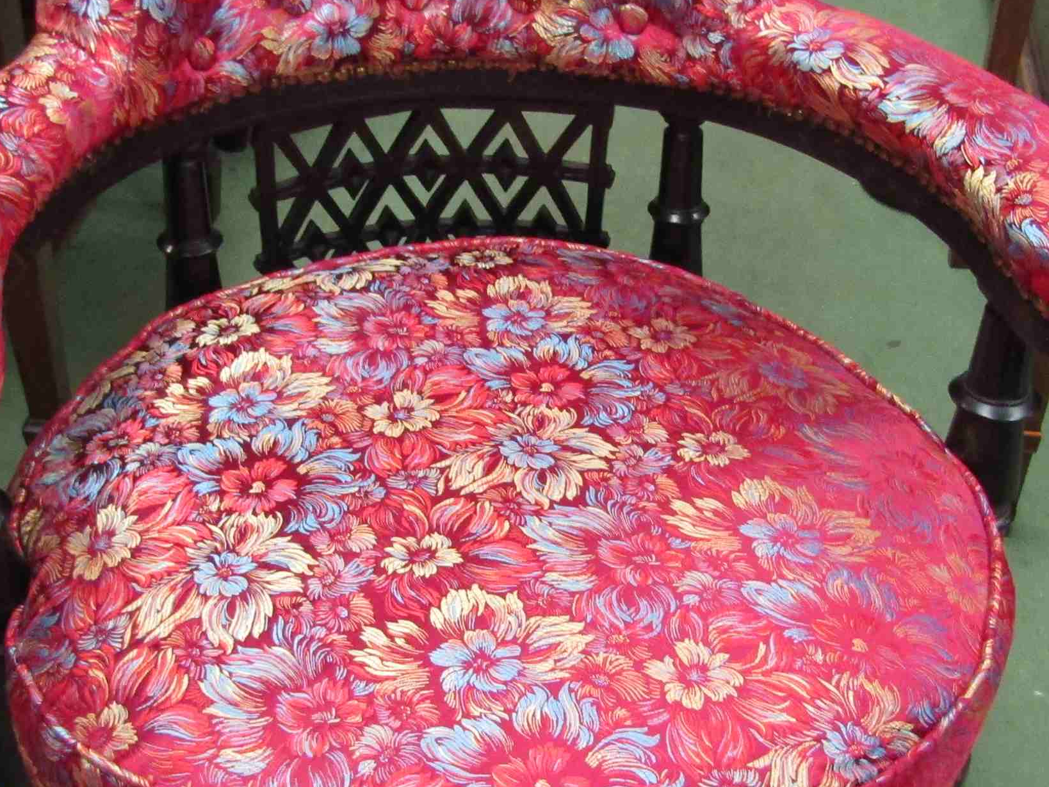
Q1. Report the point-to-point distance between the round seat cushion seen at (494, 632) and the floral upholstered chair seen at (440, 361). Measure in centimetres. A rough figure will do.
A1. 23 centimetres

Q2. What's the camera-distance offset of the floral upholstered chair seen at (440, 361) beyond the round seat cushion seen at (494, 632)? Measure in centimetres. A rough figure will do.
A2. 17 centimetres

Q3. What is the true 3D distance from point (467, 54) to point (425, 278)? Measure in centimetres. A rough figure will do.
A3. 15 centimetres

Q4. Please report the distance between the lens and point (467, 54). Measure in centimetres. A rough figure will do.
A4. 134 centimetres

Q5. Point (425, 278) or point (138, 715), farther from camera?
A5. point (425, 278)

Q6. Distance between point (138, 715) and point (134, 622) please
Measure in centimetres. A rough figure will do.
A6. 6 centimetres

Q7. Could you estimate how far point (134, 622) is from the camera? Measure in centimetres. A rough figure will do.
A7. 109 centimetres

